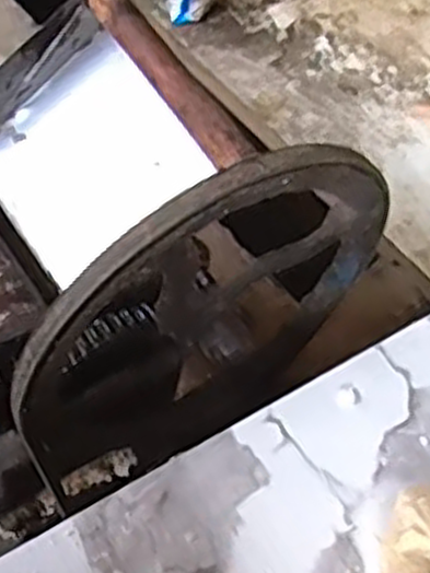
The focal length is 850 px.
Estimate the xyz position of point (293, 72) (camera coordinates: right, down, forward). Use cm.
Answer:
(8.8, -24.6, 100.5)

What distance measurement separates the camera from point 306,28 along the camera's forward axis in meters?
1.058

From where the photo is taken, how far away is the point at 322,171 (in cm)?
45.0

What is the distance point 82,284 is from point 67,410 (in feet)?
0.427

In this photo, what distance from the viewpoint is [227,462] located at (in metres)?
0.474

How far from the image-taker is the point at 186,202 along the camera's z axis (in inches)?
16.14

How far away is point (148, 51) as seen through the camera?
1.684ft

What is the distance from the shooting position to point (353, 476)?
0.482 metres

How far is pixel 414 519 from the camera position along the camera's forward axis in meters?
0.429

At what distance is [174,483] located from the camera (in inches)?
18.12

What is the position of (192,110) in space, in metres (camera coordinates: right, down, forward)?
(-0.014, -0.100, 0.491)

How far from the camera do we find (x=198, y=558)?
0.439 meters

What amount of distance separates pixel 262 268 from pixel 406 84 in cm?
58.8

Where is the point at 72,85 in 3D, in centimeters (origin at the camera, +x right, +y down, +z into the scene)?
(-10.0, -14.0, 59.1)
